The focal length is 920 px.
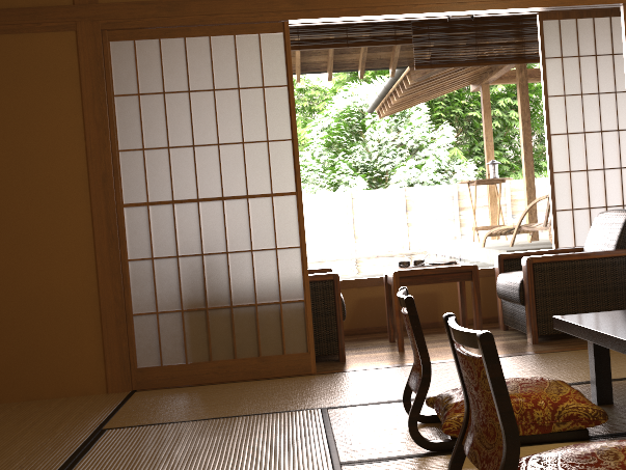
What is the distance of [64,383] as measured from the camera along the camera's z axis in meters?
5.02

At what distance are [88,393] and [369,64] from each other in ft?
14.8

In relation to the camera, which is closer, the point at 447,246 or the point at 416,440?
the point at 416,440

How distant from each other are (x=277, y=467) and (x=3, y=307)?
2.44 metres

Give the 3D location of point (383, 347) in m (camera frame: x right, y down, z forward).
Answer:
(0.46, 0.72, 5.92)

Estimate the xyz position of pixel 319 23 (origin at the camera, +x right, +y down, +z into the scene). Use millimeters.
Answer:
(50, -1534, 6722)

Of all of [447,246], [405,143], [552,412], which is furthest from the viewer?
[405,143]

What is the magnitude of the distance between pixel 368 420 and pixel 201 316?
4.39 m

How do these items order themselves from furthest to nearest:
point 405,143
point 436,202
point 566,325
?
point 405,143, point 436,202, point 566,325

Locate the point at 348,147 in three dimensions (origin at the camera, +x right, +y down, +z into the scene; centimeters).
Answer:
(68, -165, 1747)

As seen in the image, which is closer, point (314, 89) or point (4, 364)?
point (4, 364)

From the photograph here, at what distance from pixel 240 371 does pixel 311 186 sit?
41.4 ft

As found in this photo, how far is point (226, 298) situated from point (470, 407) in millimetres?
5626

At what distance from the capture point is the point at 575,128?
11.7 meters

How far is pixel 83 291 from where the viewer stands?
5026 mm

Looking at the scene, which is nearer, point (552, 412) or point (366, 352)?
point (552, 412)

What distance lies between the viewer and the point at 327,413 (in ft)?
13.1

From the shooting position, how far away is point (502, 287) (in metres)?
5.97

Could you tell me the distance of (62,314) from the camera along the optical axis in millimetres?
5022

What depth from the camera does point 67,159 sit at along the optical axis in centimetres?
502

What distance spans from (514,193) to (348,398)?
9.19 meters

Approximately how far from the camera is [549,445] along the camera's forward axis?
3.08m

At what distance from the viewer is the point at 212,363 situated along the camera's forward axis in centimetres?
506
